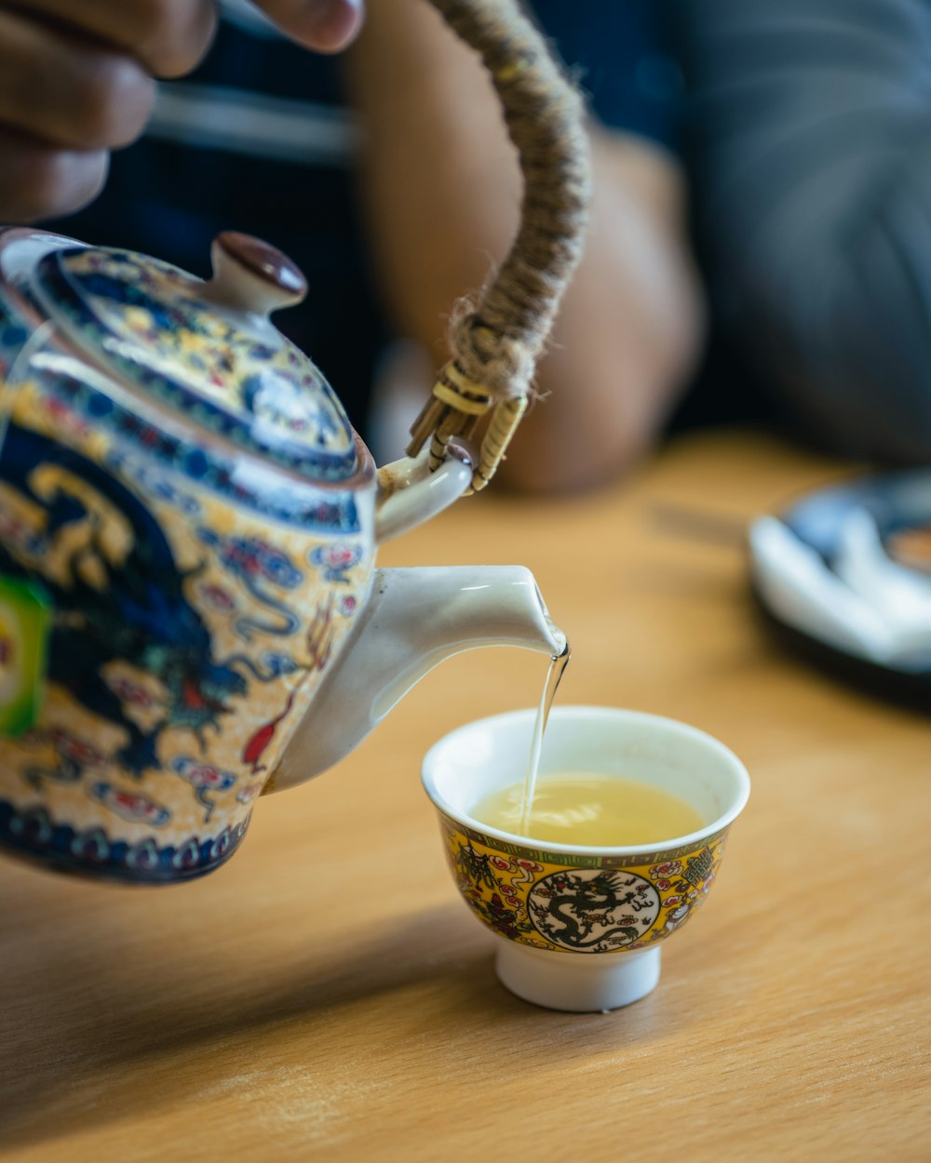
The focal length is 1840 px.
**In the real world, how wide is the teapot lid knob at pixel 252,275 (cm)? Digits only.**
2.0

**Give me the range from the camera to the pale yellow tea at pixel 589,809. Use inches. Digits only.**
17.3

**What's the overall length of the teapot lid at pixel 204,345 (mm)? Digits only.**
71

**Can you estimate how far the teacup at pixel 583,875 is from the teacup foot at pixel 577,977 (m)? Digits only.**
0.032

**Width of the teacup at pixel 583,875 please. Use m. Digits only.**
0.067

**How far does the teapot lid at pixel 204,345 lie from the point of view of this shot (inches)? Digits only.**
14.2

